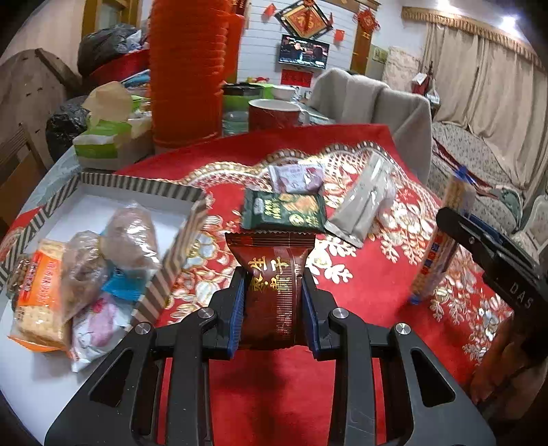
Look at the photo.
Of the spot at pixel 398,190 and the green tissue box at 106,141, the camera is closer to the green tissue box at 106,141.
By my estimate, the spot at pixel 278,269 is 11 cm from the camera.
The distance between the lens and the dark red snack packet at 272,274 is 10 cm.
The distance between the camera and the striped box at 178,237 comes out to 15 cm.
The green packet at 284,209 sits 22 cm from the camera.
